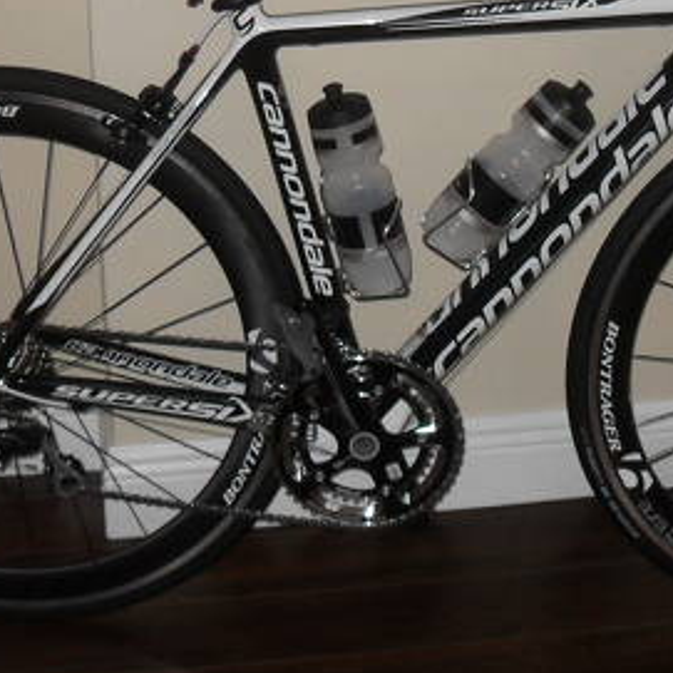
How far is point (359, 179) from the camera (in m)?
1.734
